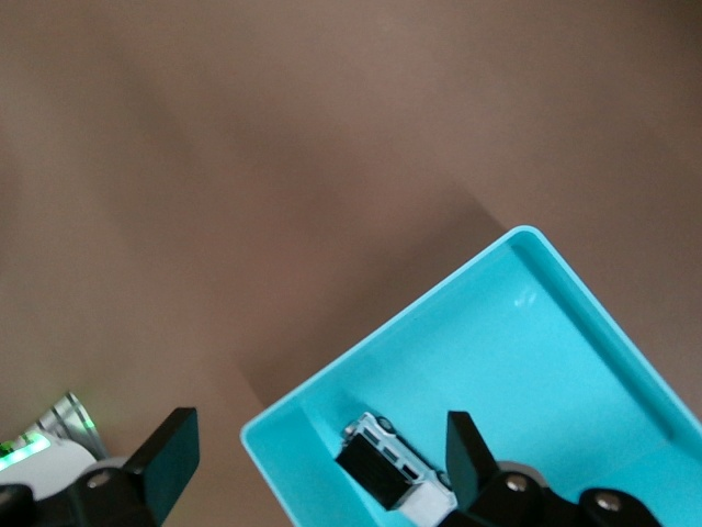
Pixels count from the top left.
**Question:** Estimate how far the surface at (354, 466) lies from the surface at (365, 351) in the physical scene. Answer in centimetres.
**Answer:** 11.3 cm

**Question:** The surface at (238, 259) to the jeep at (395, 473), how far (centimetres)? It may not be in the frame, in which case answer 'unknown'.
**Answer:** 29.0 cm

